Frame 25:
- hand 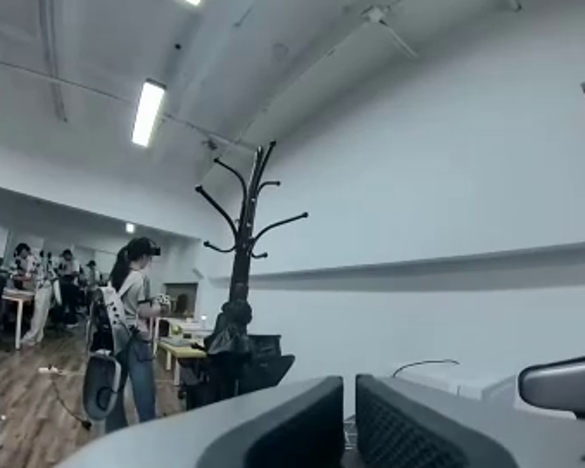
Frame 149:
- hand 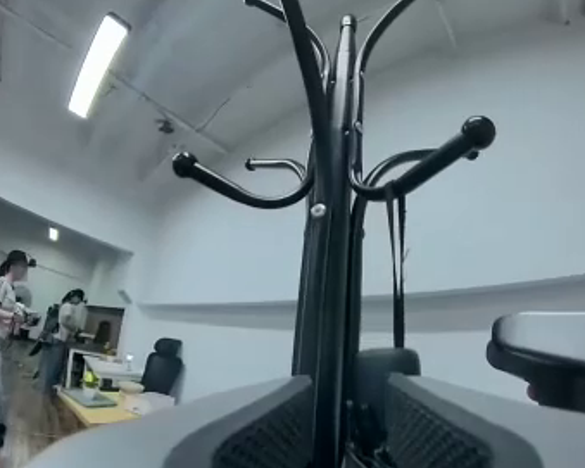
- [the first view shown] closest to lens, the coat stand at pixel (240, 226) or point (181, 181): The coat stand at pixel (240, 226)
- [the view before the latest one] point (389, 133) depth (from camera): 1.62 m
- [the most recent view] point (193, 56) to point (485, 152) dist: 2.23 m
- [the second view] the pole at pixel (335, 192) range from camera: 0.20 m
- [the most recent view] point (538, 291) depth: 0.71 m
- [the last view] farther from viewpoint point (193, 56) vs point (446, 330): Point (193, 56)
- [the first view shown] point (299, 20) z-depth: 1.79 m
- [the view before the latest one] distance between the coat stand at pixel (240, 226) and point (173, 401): 2.79 m
